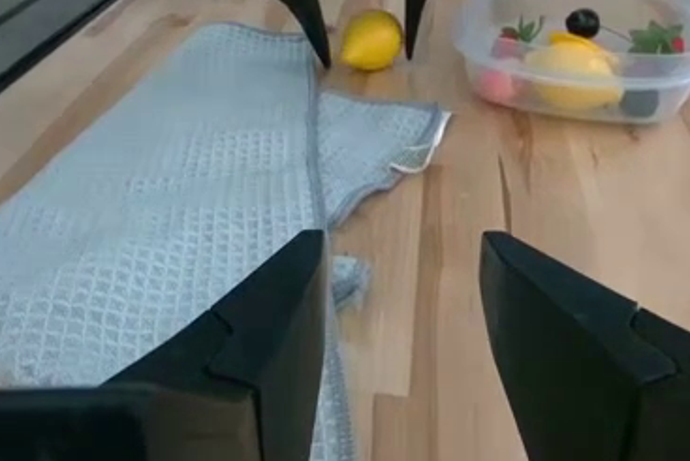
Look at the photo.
1. Which sits closer to the frame's left border: the yellow lemon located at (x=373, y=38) or the dark berry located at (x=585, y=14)?
the yellow lemon
2. Is the dark berry neither right of the centre nor in the exact middle of the photo?
no
